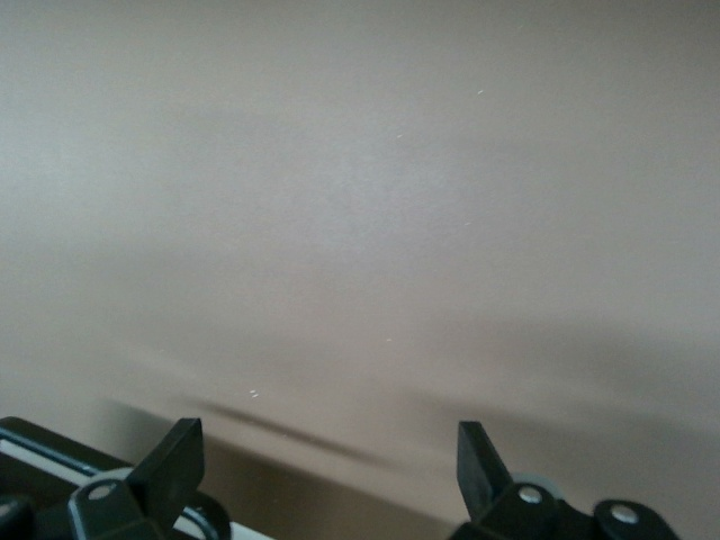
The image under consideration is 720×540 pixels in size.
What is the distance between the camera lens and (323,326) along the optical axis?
34.0 cm

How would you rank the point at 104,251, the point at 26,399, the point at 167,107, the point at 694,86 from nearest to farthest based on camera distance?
1. the point at 694,86
2. the point at 167,107
3. the point at 104,251
4. the point at 26,399

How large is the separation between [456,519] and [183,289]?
0.932 ft

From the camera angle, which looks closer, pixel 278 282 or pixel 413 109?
pixel 413 109

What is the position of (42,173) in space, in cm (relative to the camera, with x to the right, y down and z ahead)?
(-31.3, -9.6, 42.0)

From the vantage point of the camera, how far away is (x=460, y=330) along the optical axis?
1.015ft

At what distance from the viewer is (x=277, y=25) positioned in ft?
1.13

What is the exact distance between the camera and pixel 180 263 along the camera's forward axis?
0.38m

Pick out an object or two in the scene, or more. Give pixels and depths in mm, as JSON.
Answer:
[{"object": "handle", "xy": [50, 443], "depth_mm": 241}]

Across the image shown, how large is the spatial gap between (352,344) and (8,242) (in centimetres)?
37.5

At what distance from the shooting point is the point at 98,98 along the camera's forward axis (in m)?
0.40

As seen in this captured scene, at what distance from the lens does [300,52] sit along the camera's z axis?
0.34 metres

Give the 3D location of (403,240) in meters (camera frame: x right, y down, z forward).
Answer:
(0.030, -0.023, 0.319)

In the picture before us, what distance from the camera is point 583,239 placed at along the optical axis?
0.933 feet

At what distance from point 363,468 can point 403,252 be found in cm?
16.9

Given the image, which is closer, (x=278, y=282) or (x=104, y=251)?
(x=278, y=282)

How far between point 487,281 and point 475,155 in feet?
0.29

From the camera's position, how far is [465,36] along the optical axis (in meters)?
0.30
